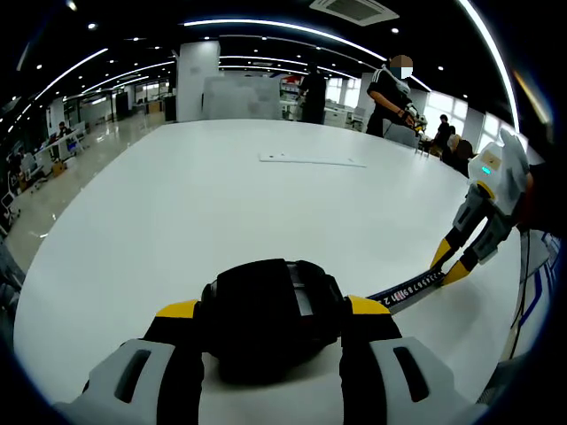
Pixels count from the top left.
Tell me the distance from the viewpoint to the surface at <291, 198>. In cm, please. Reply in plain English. From the viewpoint of this photo, the surface at <291, 198> is 30 centimetres away.
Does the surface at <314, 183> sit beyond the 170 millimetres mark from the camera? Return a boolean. True
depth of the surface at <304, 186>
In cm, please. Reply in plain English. From the viewpoint of this photo, the surface at <304, 186> is 33 centimetres away.
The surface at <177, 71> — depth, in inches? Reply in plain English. The surface at <177, 71> has a depth from the camera of 122 inches.
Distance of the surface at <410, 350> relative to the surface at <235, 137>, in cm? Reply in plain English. In the real scene, the surface at <235, 137> and the surface at <410, 350> are separated by 63 centimetres, point to point.
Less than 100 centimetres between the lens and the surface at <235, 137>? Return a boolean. True
